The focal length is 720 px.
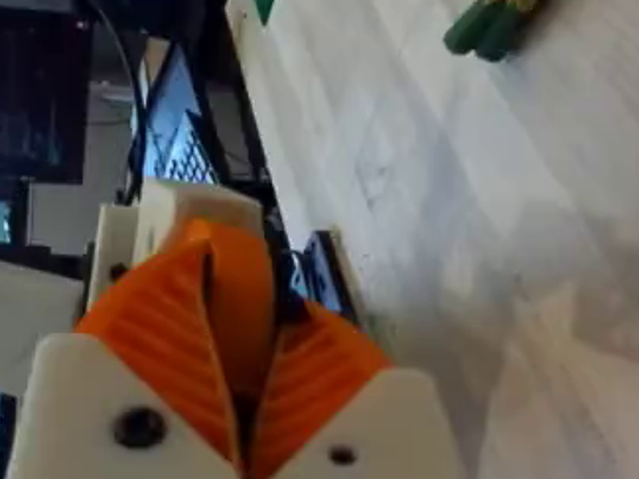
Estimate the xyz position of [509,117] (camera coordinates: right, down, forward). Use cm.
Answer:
(9.0, -5.9, 35.8)

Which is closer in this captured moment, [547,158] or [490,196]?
[547,158]

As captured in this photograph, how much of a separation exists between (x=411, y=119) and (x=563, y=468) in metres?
0.218

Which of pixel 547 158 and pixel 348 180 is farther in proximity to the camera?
pixel 348 180

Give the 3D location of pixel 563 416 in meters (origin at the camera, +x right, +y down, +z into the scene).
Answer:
(0.100, 0.074, 0.316)

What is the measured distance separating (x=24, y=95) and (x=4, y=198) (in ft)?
4.657

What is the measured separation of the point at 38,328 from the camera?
1.021 feet

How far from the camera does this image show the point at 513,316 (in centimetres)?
34.9

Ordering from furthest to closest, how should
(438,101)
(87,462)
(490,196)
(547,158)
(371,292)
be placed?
(371,292)
(438,101)
(490,196)
(547,158)
(87,462)

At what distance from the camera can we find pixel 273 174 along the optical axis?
0.682 m

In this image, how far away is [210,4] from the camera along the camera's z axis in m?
1.265

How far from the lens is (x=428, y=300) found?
1.370ft

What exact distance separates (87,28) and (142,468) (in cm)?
188.9

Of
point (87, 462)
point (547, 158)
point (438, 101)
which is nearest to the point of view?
point (87, 462)

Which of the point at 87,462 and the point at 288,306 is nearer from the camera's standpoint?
the point at 87,462

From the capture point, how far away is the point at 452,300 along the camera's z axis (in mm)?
397

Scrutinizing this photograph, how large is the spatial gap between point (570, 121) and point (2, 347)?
26.8cm

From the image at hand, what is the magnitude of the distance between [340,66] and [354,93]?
1.46 inches

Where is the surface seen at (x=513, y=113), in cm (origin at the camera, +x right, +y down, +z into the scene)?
(9.1, -6.0, 35.5)

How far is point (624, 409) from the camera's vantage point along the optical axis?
28.7 cm

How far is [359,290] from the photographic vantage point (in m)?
0.500

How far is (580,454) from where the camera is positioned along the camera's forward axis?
1.006ft
